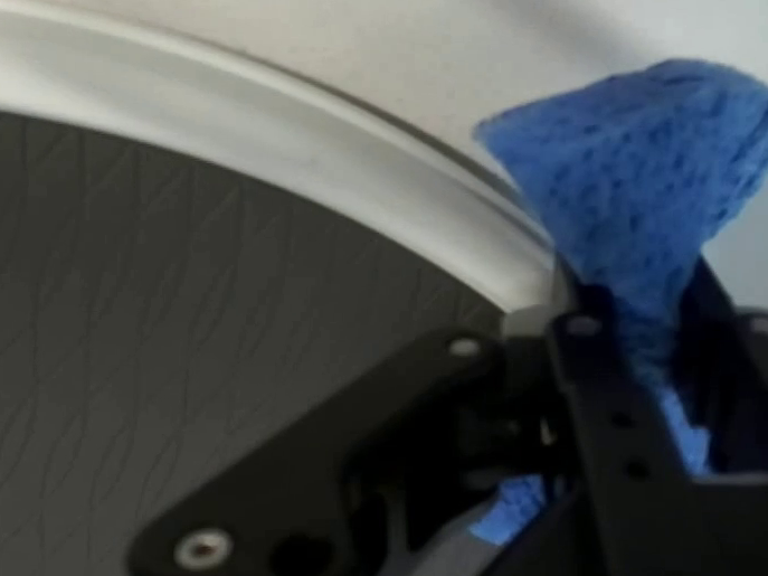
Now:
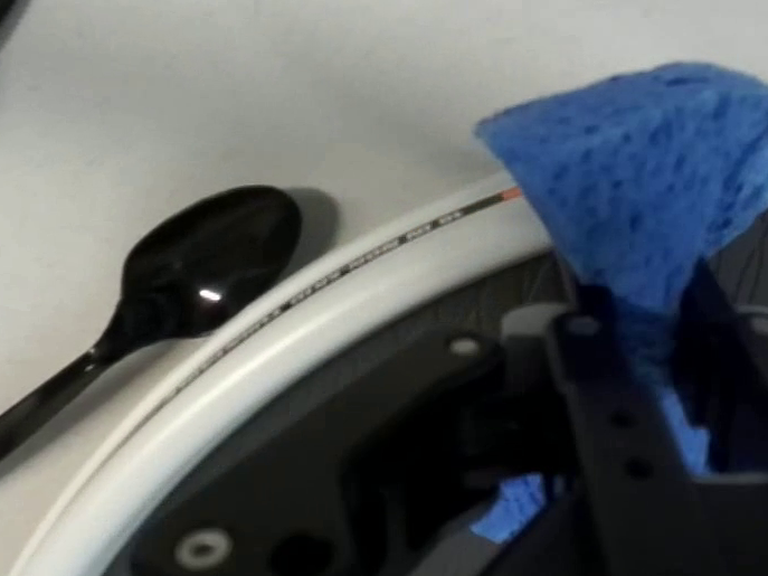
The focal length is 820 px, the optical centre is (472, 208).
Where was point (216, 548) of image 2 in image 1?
on the gripper
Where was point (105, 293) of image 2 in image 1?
out of view
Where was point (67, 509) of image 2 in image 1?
out of view
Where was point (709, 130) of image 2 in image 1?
moved
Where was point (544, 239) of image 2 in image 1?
moved
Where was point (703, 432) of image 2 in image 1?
on the gripper
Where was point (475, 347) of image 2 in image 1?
on the gripper
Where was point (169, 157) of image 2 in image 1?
out of view
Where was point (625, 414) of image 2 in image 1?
on the gripper
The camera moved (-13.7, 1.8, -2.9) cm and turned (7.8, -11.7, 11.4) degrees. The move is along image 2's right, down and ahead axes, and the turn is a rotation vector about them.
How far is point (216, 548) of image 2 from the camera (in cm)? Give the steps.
Match in image 1: it moves with the camera, so can't triangulate
Estimated depth ≈ 8.2 cm
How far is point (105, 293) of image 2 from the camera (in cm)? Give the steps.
Match in image 1: out of view, so can't triangulate
Estimated depth ≈ 20.2 cm
